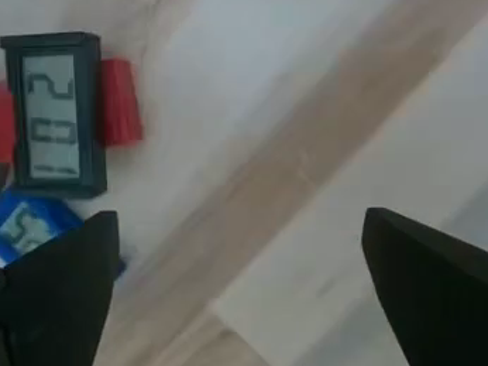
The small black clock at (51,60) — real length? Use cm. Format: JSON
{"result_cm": 6.1}
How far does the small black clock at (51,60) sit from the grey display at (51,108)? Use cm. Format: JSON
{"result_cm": 1.8}
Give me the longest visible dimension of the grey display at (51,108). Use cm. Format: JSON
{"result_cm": 4.6}
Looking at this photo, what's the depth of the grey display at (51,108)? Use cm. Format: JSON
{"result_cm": 17.2}
